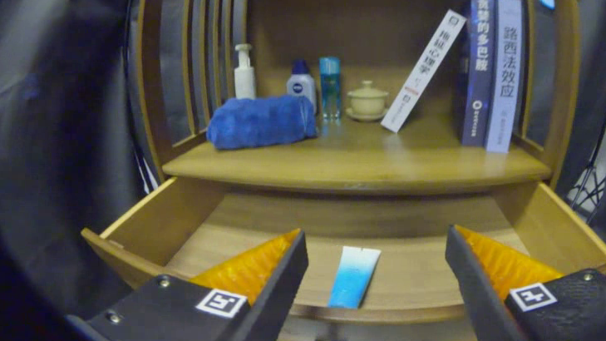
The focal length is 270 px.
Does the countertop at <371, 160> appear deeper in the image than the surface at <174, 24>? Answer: no
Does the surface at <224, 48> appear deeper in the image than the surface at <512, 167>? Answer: yes
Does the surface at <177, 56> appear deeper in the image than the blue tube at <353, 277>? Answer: yes
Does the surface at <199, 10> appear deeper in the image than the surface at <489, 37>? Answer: yes
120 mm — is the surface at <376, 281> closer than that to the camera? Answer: no
